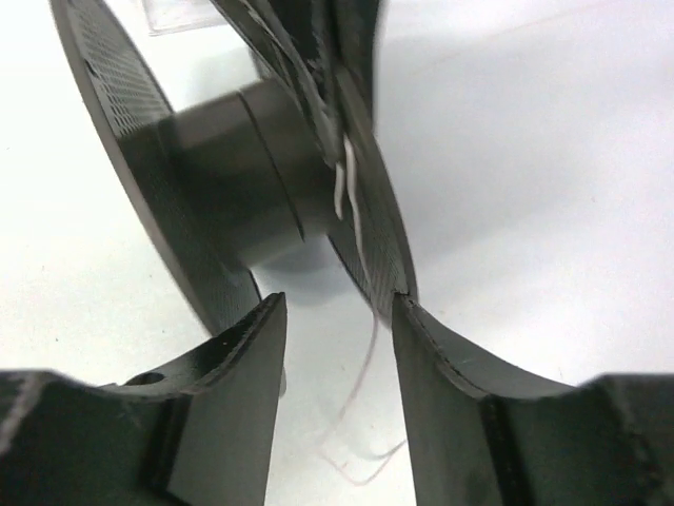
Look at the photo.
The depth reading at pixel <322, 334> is 0.31 metres.
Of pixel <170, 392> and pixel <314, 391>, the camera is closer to pixel <170, 392>.
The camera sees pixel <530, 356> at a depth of 0.33 metres.
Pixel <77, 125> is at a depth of 0.29 metres.
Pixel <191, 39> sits 0.31 metres from the camera.
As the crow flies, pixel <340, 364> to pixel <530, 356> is 0.15 metres.
